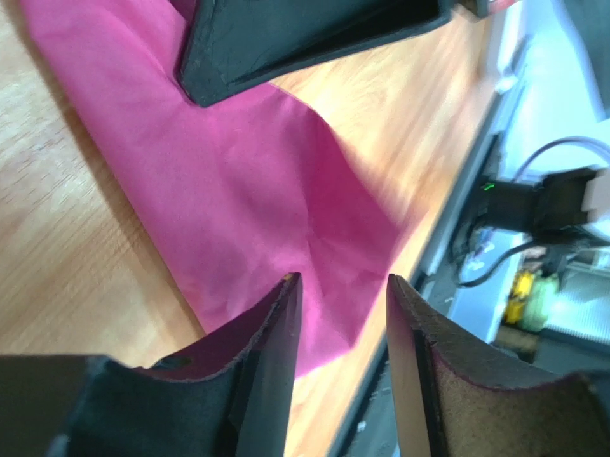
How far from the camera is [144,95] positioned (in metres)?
0.125

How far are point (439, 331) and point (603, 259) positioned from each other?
502.1 centimetres

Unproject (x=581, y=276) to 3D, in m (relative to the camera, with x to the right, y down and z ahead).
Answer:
(2.955, 0.514, 4.120)

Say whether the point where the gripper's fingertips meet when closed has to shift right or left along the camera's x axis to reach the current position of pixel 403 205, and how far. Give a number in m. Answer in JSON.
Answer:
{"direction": "right", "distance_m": 0.065}

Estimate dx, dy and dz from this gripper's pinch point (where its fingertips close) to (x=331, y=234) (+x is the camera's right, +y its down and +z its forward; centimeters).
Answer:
(0.0, -1.7, 6.0)

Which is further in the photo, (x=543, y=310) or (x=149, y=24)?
(x=543, y=310)

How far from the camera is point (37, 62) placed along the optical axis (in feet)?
0.351

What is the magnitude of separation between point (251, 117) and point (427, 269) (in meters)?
0.290

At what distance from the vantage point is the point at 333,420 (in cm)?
29.3

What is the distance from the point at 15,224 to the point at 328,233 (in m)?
0.130

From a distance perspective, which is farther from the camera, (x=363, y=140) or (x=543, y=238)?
(x=543, y=238)

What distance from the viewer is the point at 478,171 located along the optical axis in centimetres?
47.2

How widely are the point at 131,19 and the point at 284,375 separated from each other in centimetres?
10.6

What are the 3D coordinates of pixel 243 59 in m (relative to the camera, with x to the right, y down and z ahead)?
(-0.018, -0.050, 0.125)

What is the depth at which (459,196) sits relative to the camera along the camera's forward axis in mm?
432

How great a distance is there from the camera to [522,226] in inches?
17.60

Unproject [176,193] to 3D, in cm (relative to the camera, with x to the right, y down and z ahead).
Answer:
(-4.2, -1.2, 14.3)

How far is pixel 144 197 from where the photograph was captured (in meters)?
0.135

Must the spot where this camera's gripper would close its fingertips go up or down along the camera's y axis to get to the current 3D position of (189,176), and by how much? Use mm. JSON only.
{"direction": "up", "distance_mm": 38}

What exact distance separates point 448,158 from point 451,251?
108 mm

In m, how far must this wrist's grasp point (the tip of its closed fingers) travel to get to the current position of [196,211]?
0.059

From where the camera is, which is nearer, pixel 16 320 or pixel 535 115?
pixel 16 320

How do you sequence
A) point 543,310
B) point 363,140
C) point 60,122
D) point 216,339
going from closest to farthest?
point 216,339
point 60,122
point 363,140
point 543,310

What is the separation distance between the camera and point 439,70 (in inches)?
12.80

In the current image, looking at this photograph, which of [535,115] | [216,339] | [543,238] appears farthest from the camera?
[535,115]

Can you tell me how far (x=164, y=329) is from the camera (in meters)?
0.155

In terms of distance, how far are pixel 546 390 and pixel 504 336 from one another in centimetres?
451.8
